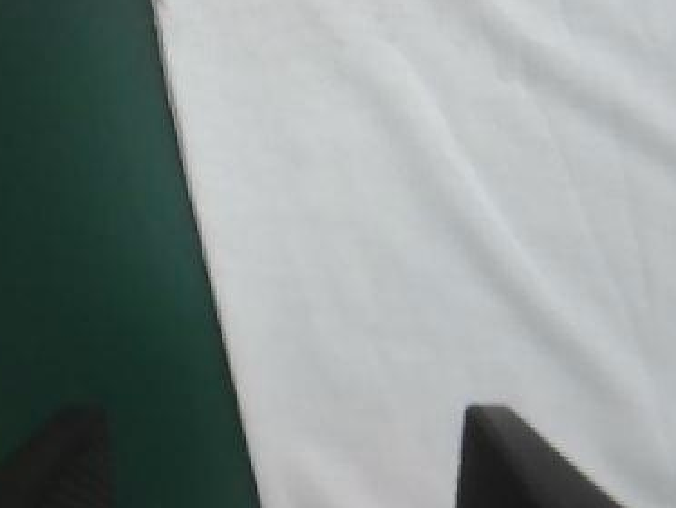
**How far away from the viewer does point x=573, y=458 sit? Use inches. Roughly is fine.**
Approximately 11 inches.

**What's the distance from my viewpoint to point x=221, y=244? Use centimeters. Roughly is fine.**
Approximately 26 centimeters.

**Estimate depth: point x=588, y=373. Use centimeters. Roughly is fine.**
Approximately 28 centimeters.

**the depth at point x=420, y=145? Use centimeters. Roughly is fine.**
Approximately 28 centimeters.

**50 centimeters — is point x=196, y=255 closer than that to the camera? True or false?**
True.

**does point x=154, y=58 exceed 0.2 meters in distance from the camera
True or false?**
True.

